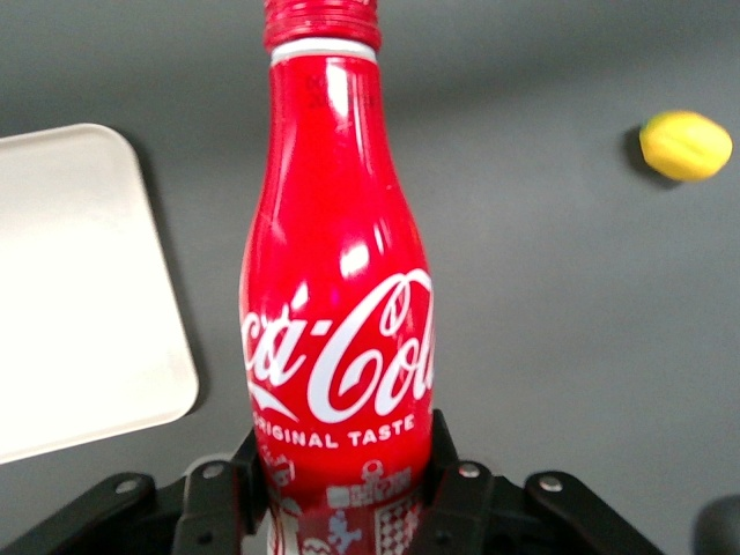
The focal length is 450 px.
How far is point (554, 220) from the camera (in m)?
0.441
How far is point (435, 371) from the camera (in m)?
0.439
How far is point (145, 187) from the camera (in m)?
0.393
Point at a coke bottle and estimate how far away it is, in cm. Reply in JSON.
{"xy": [338, 288], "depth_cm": 9.5}
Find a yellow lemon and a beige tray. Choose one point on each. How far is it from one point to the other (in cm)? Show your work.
Yellow lemon: pixel (686, 145), depth ≈ 41.1 cm
Beige tray: pixel (80, 288), depth ≈ 39.2 cm
Gap across the image ≈ 56.7 cm
Depth gap = 41.1 − 39.2 = 1.9 cm
Distance = √(gap across the image² + depth gap²) = √(56.7² + 1.9²) = 56.7 cm
